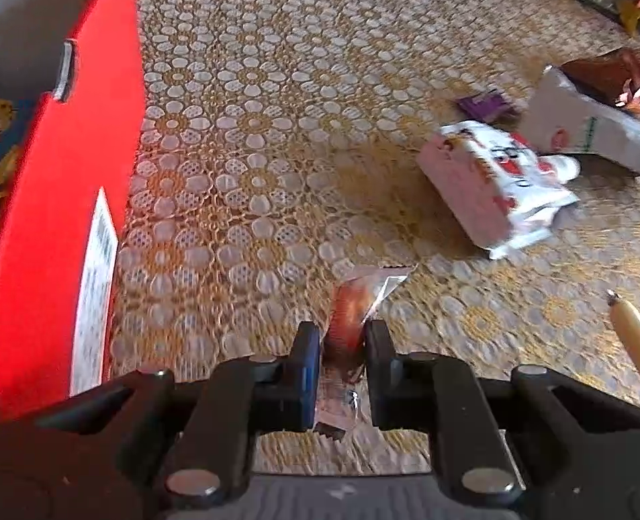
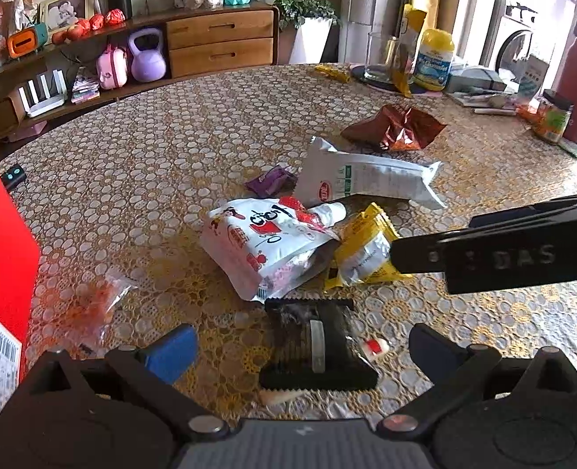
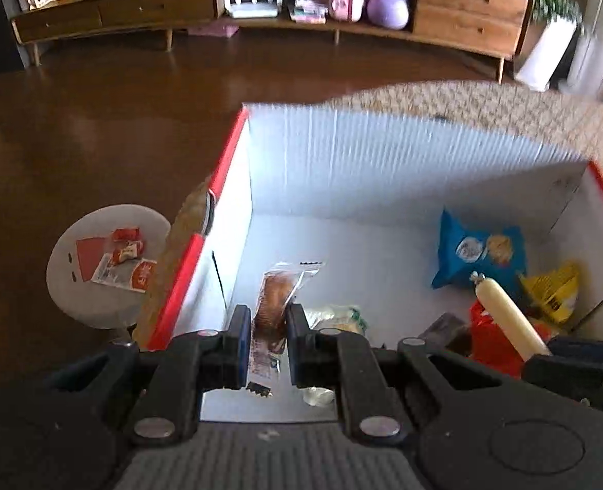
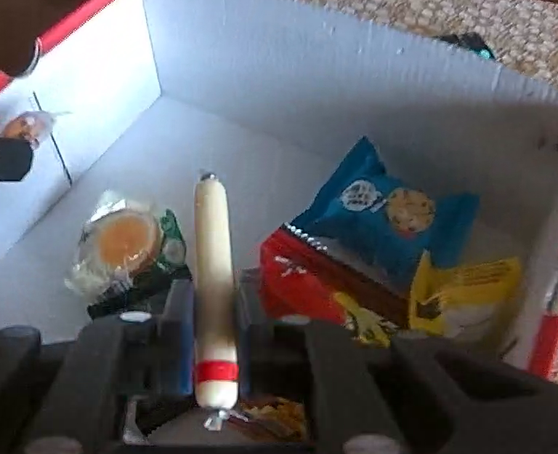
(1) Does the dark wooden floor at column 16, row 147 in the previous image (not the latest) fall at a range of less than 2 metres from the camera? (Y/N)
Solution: Y
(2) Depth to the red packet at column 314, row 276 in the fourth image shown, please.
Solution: ~0.231 metres
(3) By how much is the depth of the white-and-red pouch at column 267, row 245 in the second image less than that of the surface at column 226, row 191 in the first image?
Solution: 0.053 metres
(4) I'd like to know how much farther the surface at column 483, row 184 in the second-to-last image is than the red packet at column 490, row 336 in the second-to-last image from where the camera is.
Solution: ~0.069 metres
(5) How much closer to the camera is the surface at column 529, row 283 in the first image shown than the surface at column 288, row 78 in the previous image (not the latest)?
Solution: 1.196 metres
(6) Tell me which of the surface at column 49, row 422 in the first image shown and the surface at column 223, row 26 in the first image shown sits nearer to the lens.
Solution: the surface at column 49, row 422 in the first image shown
